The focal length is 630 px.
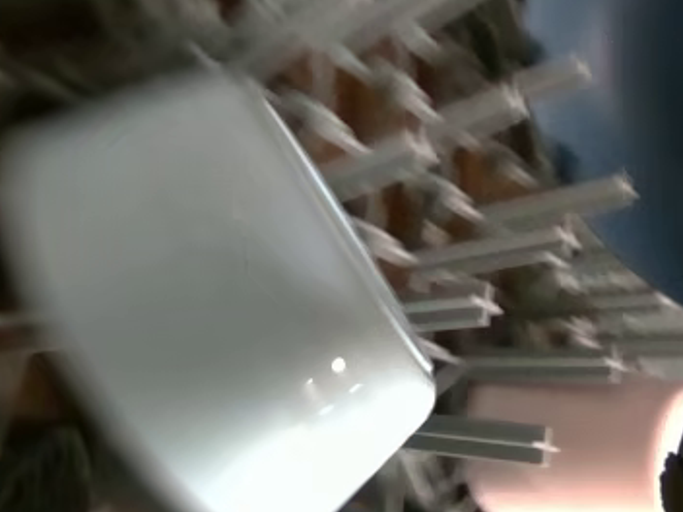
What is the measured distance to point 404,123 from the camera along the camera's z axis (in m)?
0.27

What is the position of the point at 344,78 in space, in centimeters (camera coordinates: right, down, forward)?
(0.2, -7.6, 26.9)

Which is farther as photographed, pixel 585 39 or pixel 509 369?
pixel 509 369

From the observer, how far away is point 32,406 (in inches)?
7.66

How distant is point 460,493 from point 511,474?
0.03 meters

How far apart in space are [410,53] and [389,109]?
0.03 m

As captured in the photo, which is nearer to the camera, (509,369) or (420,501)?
(420,501)

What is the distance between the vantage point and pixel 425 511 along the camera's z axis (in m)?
0.27

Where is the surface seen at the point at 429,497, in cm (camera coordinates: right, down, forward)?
(3.8, 10.4, 27.0)

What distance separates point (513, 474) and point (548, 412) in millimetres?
30

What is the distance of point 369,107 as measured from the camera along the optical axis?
0.898 ft

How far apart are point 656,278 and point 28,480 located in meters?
0.24

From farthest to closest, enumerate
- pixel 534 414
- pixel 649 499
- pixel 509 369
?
pixel 509 369, pixel 534 414, pixel 649 499

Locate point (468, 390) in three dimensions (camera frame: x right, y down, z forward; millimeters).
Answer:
(60, 63, 295)

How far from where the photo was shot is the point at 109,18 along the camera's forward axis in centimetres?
21.7

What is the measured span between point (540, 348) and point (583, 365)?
0.223 feet

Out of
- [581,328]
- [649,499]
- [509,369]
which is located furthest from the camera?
[581,328]

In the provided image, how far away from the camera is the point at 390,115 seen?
0.897 feet

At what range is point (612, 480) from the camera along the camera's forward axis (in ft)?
0.75

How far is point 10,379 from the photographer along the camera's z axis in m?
0.19

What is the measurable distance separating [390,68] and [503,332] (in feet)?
0.47

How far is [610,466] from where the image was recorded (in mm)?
229
